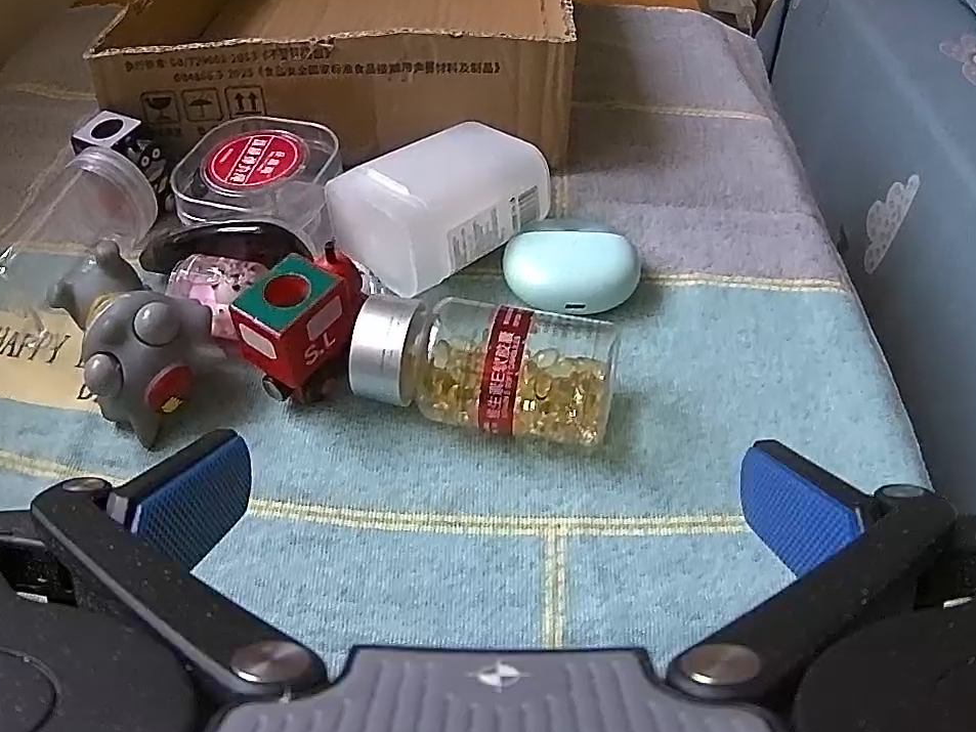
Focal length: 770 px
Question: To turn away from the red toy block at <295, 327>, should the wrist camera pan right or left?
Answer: right

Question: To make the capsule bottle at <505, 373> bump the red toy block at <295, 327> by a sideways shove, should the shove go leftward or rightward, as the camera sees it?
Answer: leftward

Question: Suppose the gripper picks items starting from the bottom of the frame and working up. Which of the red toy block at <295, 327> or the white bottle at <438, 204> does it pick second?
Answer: the white bottle

